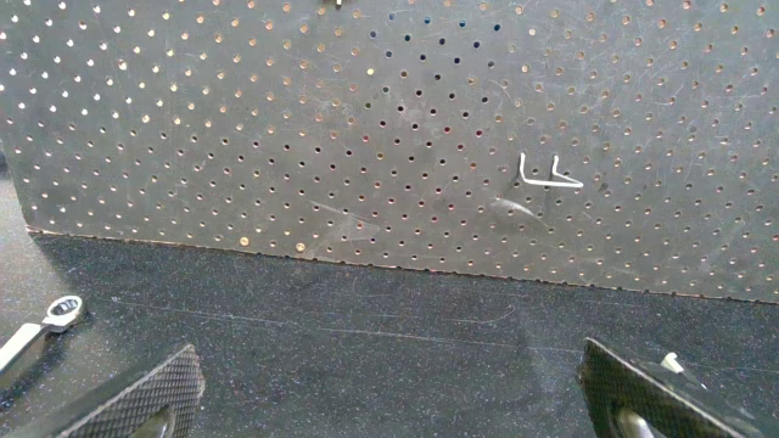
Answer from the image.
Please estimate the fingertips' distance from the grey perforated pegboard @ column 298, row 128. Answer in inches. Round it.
Approx. 10 in
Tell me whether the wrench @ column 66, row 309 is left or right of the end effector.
Left
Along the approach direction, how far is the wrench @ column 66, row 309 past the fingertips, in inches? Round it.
Approx. 6 in
